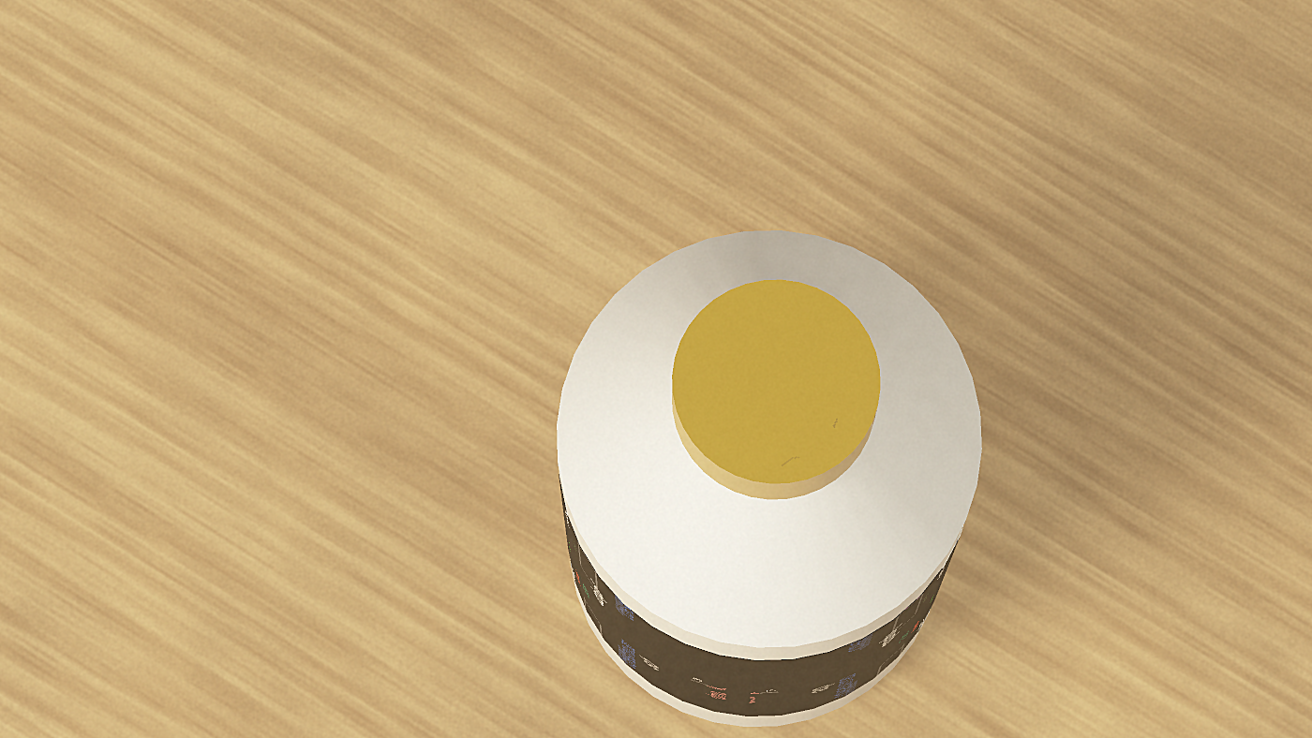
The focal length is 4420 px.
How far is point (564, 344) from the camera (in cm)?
77.8
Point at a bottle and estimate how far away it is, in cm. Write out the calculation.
Pixel: (765, 474)
Edges: (560, 410), (957, 542)
Apparent size = √((957 - 560)² + (542 - 410)²) = 418 px
Actual size ≈ 6.4 cm
Depth = focal length × actual size / apparent size = 4420 × 6.4 / 418 = 67.7 cm
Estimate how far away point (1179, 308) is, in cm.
77.9
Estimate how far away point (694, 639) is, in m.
0.676
